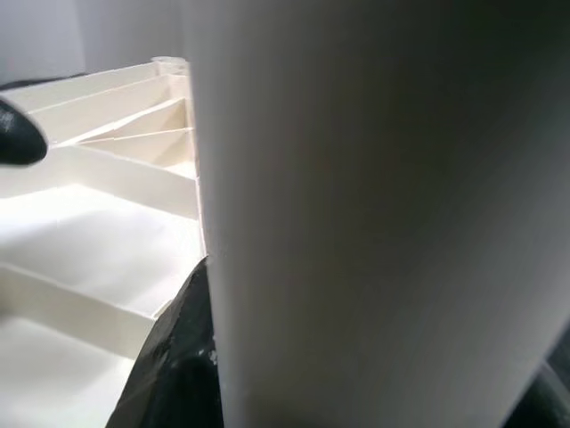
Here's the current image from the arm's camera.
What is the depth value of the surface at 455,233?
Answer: 5.3 cm
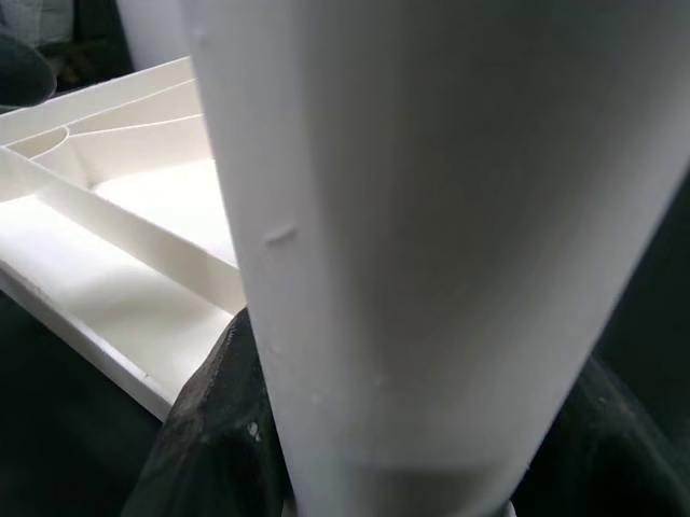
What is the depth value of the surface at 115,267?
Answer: 21.3 cm
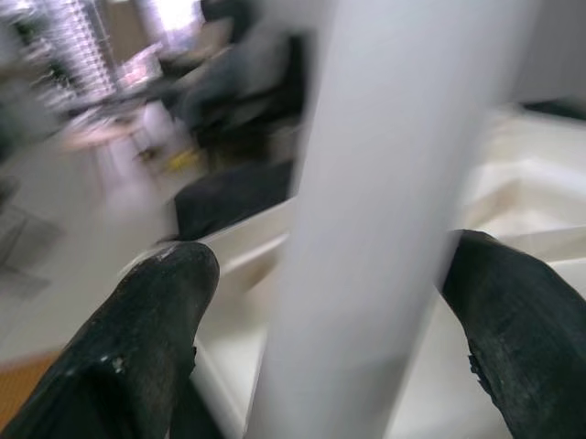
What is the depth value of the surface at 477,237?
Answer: 8.6 cm
